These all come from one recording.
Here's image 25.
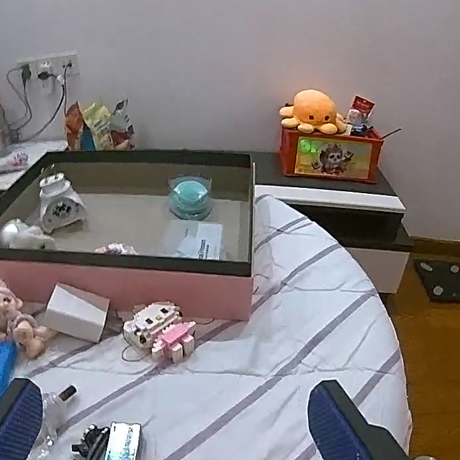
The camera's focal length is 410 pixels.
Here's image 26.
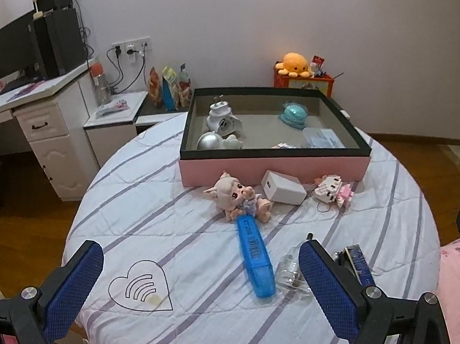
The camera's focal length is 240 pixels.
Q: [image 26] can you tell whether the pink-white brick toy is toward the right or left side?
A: right
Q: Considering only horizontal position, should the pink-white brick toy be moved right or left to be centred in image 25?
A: right
